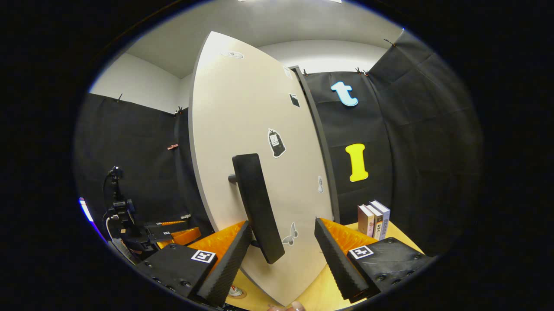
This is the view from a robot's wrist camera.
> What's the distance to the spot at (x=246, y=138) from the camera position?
About 16.9 centimeters.
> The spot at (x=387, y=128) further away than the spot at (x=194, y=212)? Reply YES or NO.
NO.
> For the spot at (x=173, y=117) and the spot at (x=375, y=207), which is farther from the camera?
The spot at (x=173, y=117).
